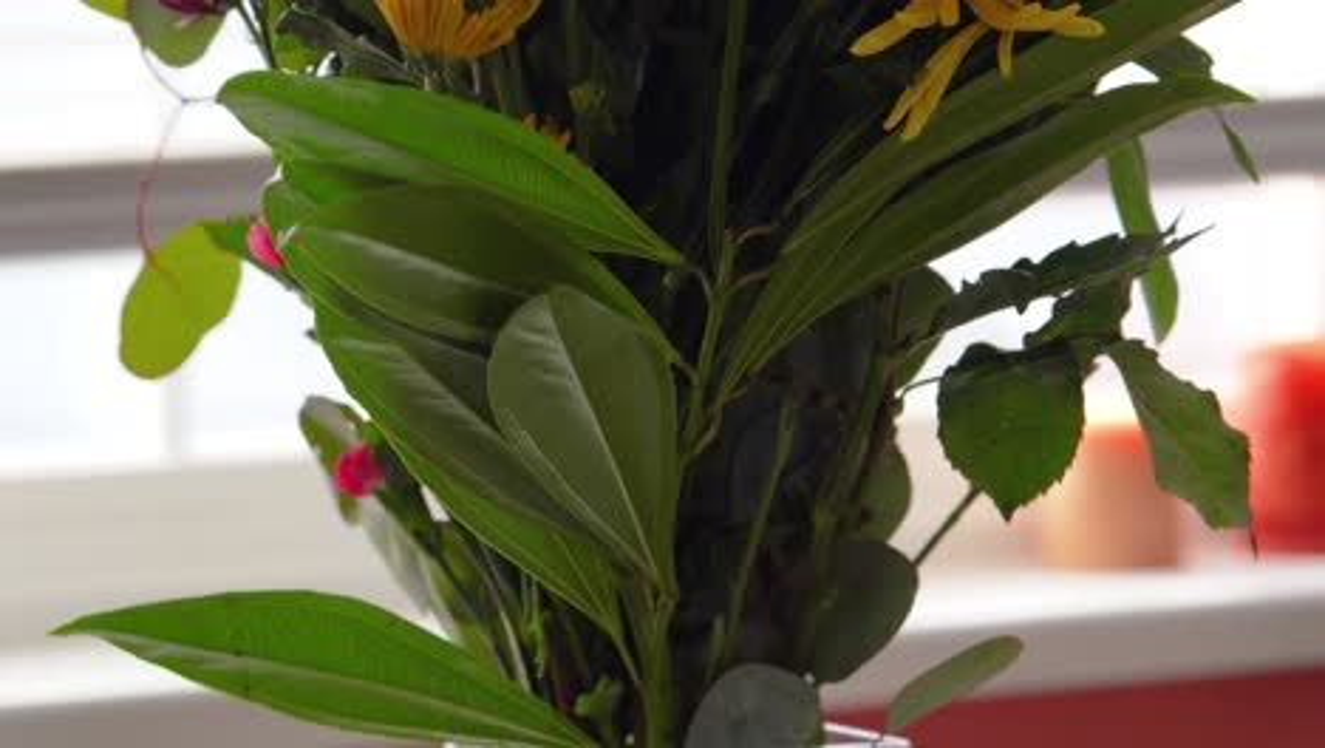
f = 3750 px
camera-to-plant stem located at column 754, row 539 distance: 95 cm
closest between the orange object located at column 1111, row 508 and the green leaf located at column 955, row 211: the green leaf
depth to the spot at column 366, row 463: 103 cm
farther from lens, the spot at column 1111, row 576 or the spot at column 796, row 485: the spot at column 1111, row 576
